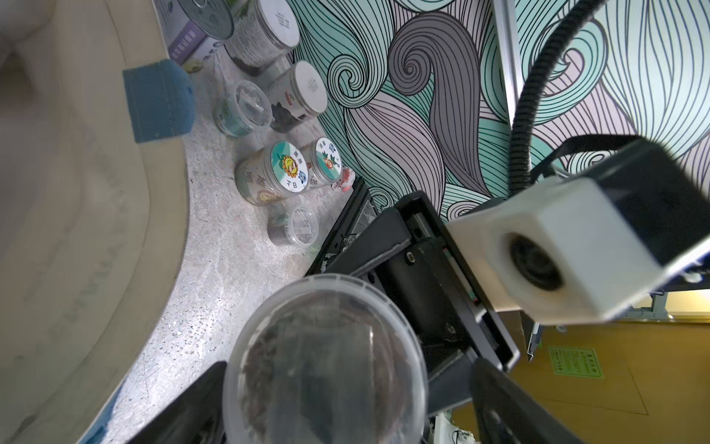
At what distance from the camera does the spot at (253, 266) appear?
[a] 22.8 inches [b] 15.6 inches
b
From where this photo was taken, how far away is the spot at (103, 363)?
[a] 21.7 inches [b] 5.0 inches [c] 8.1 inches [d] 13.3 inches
b
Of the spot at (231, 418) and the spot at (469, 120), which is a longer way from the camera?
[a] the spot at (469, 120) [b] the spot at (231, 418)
a
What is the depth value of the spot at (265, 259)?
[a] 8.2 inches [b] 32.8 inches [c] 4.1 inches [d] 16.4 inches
d
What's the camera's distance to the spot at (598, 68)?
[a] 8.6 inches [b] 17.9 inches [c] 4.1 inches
b
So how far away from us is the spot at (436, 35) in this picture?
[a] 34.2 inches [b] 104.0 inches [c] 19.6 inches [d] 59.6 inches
c
